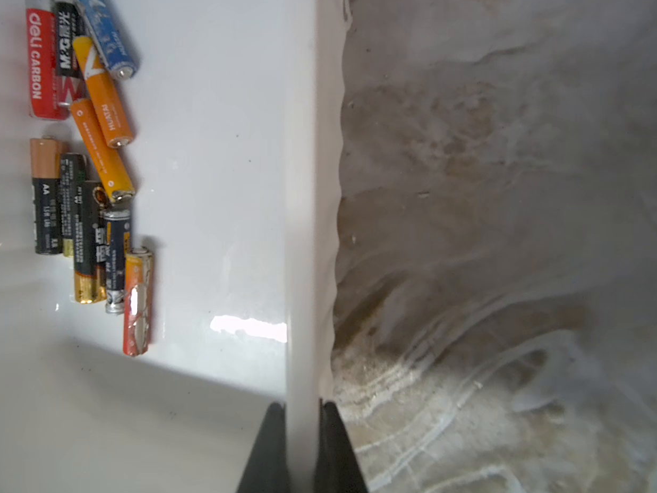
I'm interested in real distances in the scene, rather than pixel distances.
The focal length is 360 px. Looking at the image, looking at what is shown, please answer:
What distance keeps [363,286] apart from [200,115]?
0.087 m

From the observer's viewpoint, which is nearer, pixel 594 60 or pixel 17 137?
pixel 594 60

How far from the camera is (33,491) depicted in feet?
0.421

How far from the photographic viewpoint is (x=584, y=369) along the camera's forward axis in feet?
0.397

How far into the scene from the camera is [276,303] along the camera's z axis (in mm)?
137

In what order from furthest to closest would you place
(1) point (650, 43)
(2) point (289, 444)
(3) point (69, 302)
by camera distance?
(3) point (69, 302) → (1) point (650, 43) → (2) point (289, 444)

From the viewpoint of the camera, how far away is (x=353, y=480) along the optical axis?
71 mm

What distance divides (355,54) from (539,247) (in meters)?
0.084

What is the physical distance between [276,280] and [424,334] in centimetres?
5.6

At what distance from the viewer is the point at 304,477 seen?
7.3 cm

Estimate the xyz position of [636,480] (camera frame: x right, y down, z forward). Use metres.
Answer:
(0.094, 0.067, 0.123)

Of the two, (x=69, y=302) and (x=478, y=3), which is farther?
(x=69, y=302)

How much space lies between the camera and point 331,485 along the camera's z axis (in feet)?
0.226

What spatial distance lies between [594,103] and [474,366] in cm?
8.5

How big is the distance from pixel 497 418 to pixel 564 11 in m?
0.121

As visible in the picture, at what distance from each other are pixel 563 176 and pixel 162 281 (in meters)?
0.151

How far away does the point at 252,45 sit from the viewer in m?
0.124

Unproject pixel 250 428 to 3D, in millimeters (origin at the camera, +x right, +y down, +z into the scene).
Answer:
(-32, 67, 147)

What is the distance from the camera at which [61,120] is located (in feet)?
0.479

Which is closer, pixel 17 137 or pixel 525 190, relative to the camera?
pixel 525 190

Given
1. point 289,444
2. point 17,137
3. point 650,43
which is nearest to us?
point 289,444

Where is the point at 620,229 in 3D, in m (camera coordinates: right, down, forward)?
(0.085, -0.005, 0.112)

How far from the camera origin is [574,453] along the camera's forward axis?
126 millimetres
